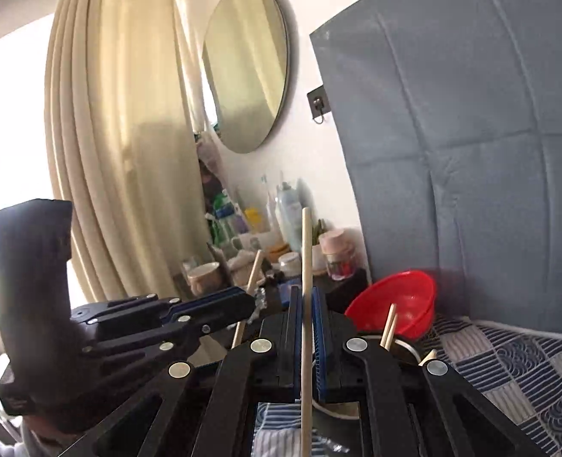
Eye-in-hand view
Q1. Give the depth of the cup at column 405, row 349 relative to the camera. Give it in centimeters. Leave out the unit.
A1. 19.5

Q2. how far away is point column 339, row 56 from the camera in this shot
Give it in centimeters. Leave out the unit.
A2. 42.2

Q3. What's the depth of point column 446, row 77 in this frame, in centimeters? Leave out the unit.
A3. 27.8

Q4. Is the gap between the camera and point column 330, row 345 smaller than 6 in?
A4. Yes

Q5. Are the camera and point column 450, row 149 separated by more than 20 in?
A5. No

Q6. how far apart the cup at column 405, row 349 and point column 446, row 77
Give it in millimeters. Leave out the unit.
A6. 360

